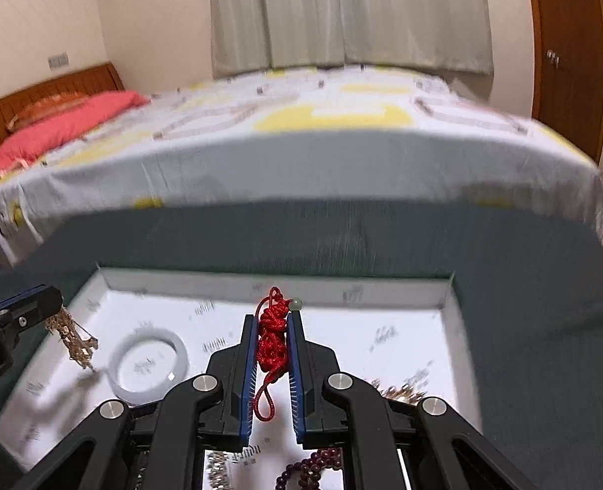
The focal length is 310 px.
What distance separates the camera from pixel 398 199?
0.41 meters

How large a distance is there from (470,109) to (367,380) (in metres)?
0.63

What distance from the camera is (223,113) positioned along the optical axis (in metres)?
0.66

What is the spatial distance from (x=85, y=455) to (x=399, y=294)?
0.22m

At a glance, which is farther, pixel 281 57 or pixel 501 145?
pixel 281 57

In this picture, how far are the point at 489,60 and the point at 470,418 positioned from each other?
1.93 meters

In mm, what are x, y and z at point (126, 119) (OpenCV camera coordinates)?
(-723, -537, 1045)

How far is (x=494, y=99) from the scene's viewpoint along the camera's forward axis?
57.66 inches

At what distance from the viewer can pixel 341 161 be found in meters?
0.41

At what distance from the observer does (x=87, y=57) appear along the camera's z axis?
4.687 ft

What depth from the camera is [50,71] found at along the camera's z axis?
1.16 meters

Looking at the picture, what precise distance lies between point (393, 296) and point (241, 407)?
179 mm

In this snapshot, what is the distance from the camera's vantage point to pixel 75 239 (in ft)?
1.34

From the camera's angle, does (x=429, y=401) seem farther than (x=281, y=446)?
No

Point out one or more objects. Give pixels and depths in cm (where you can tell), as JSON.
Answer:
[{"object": "red cord", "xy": [272, 348]}, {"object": "gold chain", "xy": [75, 337]}, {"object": "dark bead bracelet", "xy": [308, 487]}, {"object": "white bangle", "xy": [146, 365]}, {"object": "bed", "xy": [318, 139], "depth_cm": 41.1}, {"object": "silver chain", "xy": [221, 476]}]

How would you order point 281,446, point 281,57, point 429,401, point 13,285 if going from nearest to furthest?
point 429,401, point 281,446, point 13,285, point 281,57

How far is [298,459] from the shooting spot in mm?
143

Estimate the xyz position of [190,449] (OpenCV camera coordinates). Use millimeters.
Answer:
(-22, 42, 49)
